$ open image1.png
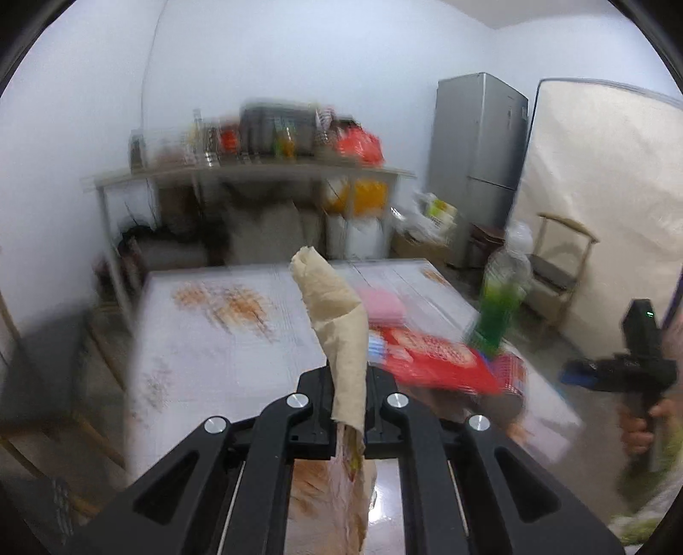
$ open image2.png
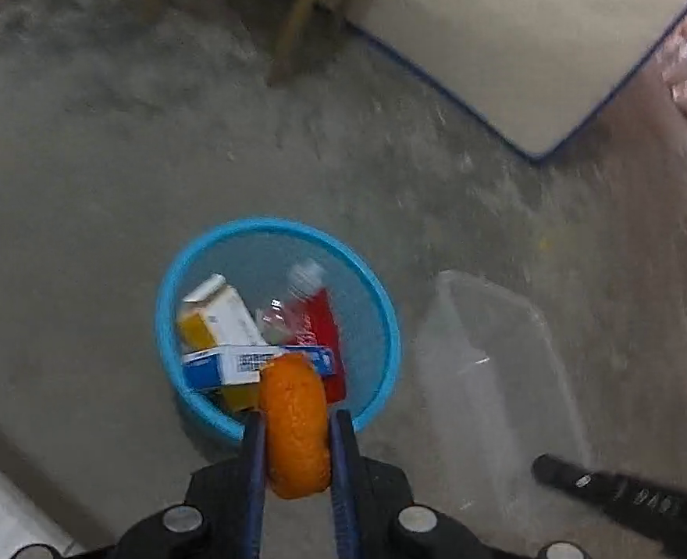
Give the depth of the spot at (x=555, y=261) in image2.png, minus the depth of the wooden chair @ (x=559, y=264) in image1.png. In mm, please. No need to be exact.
-192 mm
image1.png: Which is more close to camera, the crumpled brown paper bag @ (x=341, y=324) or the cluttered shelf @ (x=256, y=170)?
the crumpled brown paper bag
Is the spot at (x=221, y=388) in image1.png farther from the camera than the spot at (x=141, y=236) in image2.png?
no
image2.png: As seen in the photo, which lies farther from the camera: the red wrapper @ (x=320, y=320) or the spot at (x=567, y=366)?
the spot at (x=567, y=366)
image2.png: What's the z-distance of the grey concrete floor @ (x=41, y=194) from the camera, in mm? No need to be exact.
643 mm
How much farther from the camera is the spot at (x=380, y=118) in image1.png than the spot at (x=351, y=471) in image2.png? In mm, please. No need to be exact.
1692 mm
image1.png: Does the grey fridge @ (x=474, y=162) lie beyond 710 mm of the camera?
yes
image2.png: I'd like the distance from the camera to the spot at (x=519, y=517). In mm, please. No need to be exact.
276 mm
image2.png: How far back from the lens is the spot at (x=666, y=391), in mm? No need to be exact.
1088 mm
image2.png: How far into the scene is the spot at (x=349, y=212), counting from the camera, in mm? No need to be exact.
868 mm
